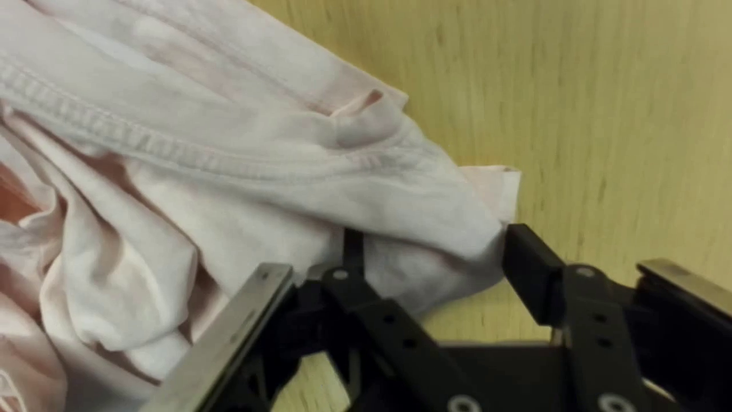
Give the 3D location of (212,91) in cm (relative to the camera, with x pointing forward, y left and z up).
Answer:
(14.5, 5.3, 4.0)

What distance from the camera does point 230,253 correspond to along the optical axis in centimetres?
15.3

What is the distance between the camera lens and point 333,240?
156 millimetres

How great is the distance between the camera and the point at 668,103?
174mm

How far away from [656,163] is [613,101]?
41mm

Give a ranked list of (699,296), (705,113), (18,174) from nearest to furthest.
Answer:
(699,296), (18,174), (705,113)

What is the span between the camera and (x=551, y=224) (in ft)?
0.65

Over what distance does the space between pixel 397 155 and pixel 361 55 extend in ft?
0.13

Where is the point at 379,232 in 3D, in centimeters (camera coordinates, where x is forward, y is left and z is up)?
(14.9, -0.5, -0.9)

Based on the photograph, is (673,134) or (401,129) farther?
(673,134)

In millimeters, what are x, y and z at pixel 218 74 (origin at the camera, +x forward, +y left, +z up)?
(146, 51, 46)

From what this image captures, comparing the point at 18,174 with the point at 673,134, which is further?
the point at 673,134

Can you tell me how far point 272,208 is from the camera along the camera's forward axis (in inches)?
6.02

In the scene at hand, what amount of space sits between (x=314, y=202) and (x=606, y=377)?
99 millimetres

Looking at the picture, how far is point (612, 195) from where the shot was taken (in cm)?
19.4

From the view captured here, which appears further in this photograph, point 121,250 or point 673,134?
point 673,134

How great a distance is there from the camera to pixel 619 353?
80 mm

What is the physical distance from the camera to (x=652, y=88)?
0.17 metres

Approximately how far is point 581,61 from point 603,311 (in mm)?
109

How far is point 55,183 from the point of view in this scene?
15.0cm

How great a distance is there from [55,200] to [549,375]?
0.552ft

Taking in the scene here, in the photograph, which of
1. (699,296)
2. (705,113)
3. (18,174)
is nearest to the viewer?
(699,296)

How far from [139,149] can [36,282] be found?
71 mm
